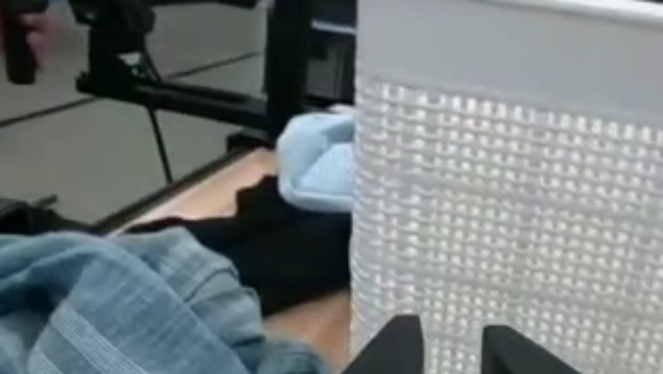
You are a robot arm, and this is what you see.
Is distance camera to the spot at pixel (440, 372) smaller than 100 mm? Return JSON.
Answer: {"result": false}
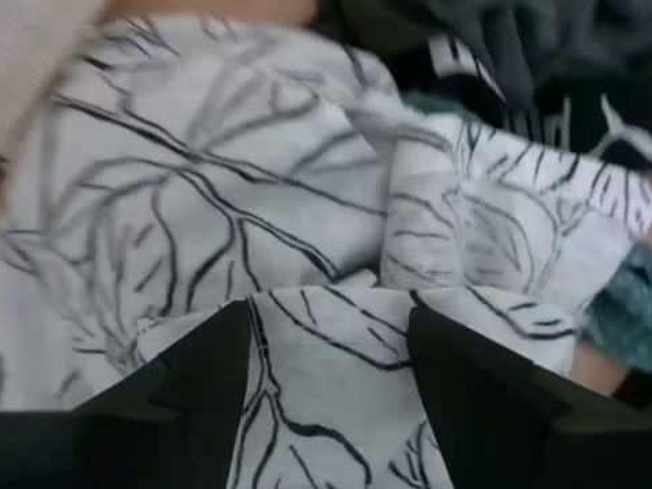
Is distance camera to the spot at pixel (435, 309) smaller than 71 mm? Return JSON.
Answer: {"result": false}
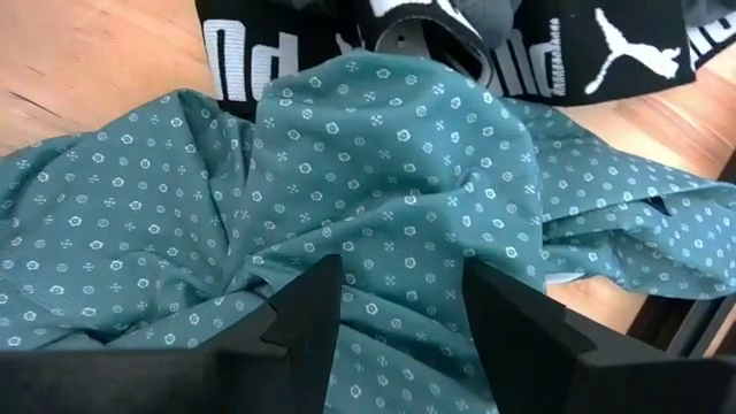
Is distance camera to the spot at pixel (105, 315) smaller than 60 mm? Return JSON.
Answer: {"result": false}
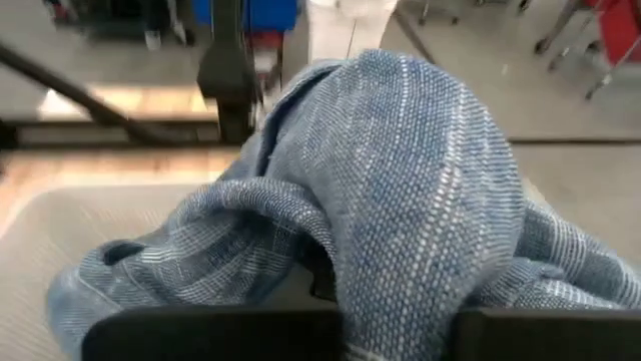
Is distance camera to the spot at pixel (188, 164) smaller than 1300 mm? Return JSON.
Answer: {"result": true}
